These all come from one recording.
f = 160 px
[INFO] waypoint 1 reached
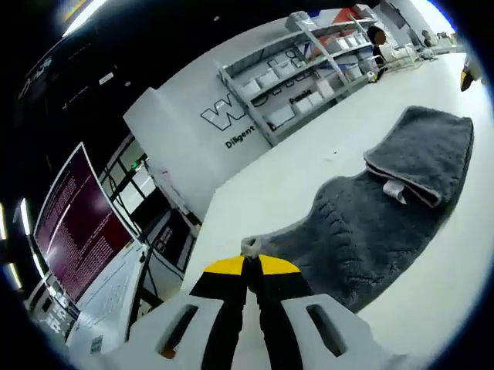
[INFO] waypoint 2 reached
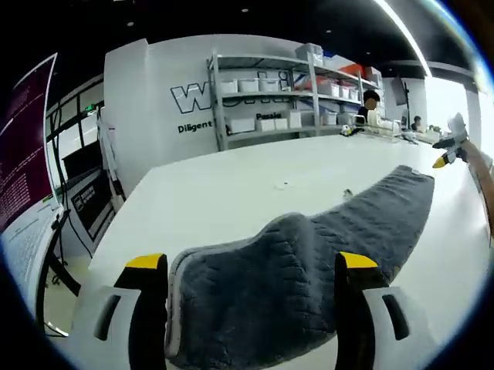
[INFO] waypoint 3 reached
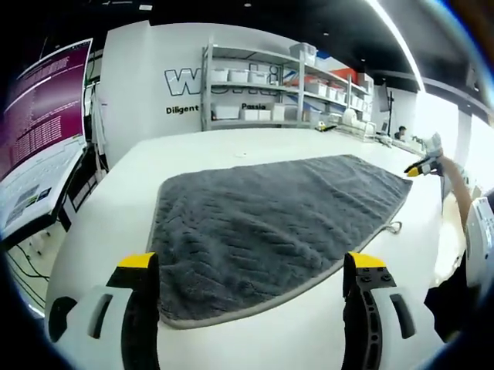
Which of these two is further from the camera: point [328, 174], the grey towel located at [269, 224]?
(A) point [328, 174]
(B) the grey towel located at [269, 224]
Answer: A
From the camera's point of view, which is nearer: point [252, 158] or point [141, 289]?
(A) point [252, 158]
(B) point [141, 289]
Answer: B
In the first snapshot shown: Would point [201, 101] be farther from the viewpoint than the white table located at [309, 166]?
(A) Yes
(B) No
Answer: A
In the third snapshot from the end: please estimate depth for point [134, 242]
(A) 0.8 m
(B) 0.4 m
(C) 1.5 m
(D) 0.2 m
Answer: D
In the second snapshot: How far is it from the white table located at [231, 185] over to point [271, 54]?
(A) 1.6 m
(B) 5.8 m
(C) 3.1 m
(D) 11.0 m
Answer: C
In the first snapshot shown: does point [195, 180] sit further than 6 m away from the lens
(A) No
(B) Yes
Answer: A
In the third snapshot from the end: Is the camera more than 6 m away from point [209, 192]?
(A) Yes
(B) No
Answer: B
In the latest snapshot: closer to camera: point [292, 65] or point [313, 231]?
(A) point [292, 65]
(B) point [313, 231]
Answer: B
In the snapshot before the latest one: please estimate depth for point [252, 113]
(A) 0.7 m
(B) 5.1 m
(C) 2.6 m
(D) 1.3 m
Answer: C
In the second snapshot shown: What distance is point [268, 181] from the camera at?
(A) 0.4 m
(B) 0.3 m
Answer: A
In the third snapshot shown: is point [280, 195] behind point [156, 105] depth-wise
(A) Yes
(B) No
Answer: B
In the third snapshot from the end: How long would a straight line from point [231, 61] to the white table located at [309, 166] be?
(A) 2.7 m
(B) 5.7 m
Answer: A
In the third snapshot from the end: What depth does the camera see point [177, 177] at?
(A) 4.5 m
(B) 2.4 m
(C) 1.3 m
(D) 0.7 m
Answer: B
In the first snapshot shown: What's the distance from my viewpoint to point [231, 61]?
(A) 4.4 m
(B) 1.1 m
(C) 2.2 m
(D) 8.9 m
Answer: C
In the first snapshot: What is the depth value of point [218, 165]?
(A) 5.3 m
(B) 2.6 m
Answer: B
